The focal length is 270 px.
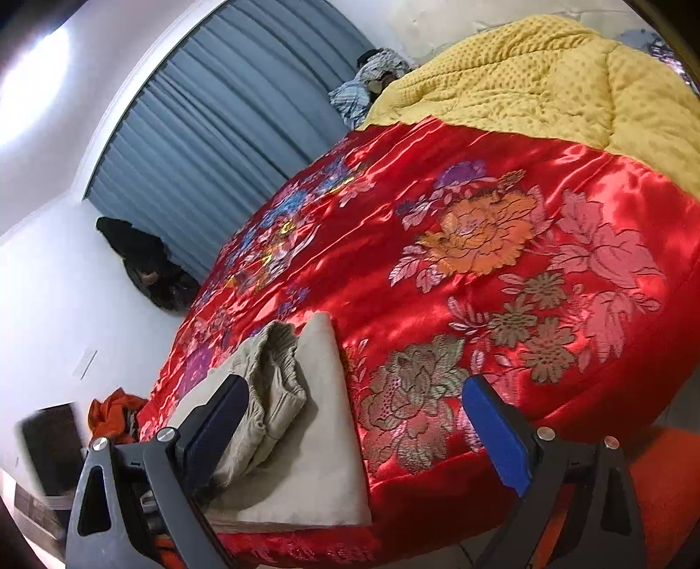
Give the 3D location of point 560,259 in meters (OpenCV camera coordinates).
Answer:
(0.148, -0.031, 0.148)

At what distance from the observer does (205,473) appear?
6.4 cm

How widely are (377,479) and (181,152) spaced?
2.773 m

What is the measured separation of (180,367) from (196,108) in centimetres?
239.7

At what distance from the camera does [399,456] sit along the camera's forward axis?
0.151 m

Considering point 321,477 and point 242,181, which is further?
point 242,181

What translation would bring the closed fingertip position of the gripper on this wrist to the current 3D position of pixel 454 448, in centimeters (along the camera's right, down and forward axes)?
(5.7, 4.6, 0.1)

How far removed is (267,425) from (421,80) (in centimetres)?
106.7

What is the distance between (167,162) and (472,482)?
288.7 centimetres

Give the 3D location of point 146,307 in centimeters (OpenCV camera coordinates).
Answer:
(-197.4, 4.3, 204.7)

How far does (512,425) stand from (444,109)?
82.1 cm

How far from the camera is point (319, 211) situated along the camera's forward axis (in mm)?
635

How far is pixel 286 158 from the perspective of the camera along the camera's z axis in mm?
2089

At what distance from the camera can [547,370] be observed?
0.387 ft

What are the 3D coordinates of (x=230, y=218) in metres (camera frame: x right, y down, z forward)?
(-1.156, -0.808, 2.302)

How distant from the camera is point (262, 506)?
0.161 m

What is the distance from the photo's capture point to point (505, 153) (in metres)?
0.269

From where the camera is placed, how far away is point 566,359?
11.2 cm

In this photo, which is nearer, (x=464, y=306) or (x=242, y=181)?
(x=464, y=306)

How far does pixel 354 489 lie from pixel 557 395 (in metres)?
0.134

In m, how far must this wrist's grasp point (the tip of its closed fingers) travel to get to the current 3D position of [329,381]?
0.097

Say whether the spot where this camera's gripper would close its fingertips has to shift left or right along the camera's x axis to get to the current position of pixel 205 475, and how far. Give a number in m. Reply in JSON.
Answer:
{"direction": "left", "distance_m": 0.048}

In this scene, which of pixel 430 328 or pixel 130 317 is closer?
pixel 430 328

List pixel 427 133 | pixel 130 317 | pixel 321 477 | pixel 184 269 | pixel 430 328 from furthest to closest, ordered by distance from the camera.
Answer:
pixel 184 269
pixel 130 317
pixel 427 133
pixel 430 328
pixel 321 477

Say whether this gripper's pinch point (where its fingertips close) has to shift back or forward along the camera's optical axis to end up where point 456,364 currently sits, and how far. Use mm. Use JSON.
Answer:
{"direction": "forward", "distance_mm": 37}

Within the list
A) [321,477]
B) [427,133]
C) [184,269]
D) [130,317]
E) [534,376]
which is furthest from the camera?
[184,269]

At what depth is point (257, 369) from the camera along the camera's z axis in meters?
0.238
